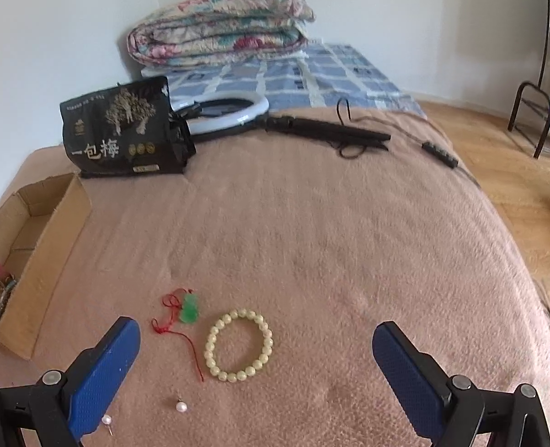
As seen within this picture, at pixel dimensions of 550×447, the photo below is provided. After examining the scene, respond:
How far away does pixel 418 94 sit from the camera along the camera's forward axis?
1451 mm

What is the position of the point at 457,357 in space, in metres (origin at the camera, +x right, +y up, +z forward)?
(0.163, -0.113, 0.188)

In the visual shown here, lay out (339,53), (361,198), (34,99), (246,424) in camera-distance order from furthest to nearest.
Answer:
1. (339,53)
2. (34,99)
3. (361,198)
4. (246,424)

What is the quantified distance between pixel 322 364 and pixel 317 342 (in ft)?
0.062

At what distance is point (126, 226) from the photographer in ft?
1.067

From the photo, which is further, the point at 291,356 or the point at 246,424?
the point at 291,356

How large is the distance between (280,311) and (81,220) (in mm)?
300

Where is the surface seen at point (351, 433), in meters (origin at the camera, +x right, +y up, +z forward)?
(0.060, -0.151, 0.158)

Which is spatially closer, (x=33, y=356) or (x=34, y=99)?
(x=33, y=356)

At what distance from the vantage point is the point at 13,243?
0.310 metres

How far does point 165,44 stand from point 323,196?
1008 millimetres

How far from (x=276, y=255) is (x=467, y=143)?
52.60 inches

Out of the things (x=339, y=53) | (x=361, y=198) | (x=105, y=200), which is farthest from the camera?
(x=339, y=53)

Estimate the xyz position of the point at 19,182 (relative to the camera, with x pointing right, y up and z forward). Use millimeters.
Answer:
(-598, 109, 456)

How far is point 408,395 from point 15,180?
80.4 cm

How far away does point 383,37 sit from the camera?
123.5 cm

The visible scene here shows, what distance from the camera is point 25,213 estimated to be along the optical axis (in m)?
0.344

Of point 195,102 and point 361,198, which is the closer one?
point 361,198

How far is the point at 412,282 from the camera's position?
247 mm

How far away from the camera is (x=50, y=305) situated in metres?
0.238

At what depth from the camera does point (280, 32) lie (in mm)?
912

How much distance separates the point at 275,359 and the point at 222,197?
0.706 feet

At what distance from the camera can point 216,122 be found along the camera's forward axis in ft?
1.474
